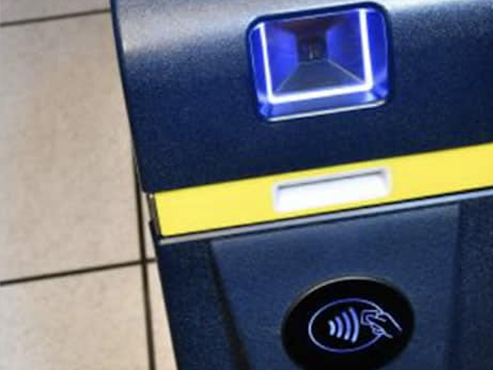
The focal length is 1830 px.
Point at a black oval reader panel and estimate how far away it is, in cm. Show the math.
Pixel: (347, 326)
Opposite edges: (284, 341), (411, 311)
Apparent size = sqrt((411 - 284)**2 + (341 - 311)**2) = 130 px
Real size ~ 9.6 cm
Distance = focal length * real size / apparent size = 1830 * 9.6 / 130 = 135.1 cm
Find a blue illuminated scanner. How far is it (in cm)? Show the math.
Pixel: (319, 62)
Opposite edges: (254, 75), (388, 50)
Apparent size = sqrt((388 - 254)**2 + (75 - 50)**2) = 136 px
Real size ~ 9.1 cm
Distance = focal length * real size / apparent size = 1830 * 9.1 / 136 = 122.4 cm
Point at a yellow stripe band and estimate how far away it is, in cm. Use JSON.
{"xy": [322, 183], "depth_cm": 127.5}
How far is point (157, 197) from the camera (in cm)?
124.8
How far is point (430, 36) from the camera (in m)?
1.209
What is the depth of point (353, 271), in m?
1.308
